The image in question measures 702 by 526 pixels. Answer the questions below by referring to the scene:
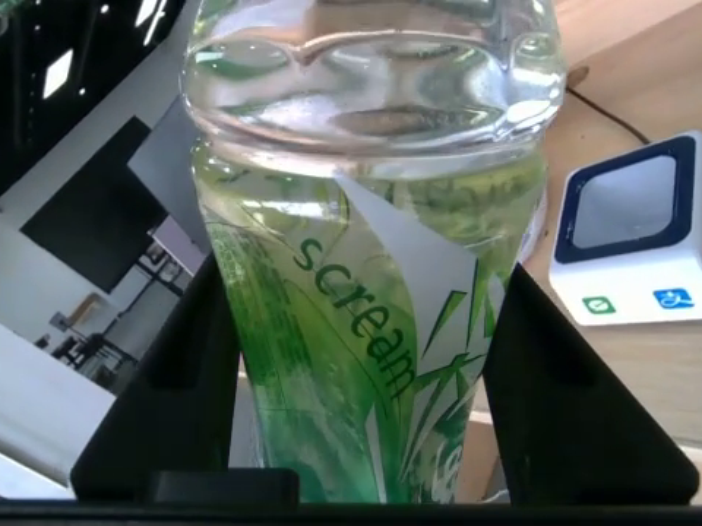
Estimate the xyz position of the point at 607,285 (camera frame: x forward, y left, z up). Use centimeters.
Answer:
(33.1, -17.1, -1.5)

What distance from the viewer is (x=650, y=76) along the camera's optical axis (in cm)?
52.9

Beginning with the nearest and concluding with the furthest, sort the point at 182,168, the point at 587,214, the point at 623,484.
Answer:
the point at 623,484 → the point at 587,214 → the point at 182,168

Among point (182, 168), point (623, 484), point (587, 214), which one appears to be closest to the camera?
point (623, 484)

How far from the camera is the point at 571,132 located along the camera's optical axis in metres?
0.57

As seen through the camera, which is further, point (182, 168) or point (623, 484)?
point (182, 168)

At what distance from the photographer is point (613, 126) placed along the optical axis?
519 mm

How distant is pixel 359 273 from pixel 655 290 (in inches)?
11.88

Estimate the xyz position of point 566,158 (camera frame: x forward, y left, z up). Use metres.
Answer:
(0.543, -0.237, 0.115)

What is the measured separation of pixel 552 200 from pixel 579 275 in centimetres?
18.7

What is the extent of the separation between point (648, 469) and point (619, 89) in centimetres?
59.4

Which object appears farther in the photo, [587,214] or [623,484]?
[587,214]

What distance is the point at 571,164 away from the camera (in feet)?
1.73

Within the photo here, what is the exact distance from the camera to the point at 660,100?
0.49m

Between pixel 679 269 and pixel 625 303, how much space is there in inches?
1.81

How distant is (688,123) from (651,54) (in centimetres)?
15.5

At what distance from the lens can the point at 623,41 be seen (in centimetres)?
61.2

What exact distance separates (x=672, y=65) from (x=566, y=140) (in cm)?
11.7

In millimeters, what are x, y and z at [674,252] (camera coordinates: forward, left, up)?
(294, -190, 6)

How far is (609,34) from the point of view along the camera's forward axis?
610mm

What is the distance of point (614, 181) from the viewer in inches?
14.22

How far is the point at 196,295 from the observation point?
0.10m
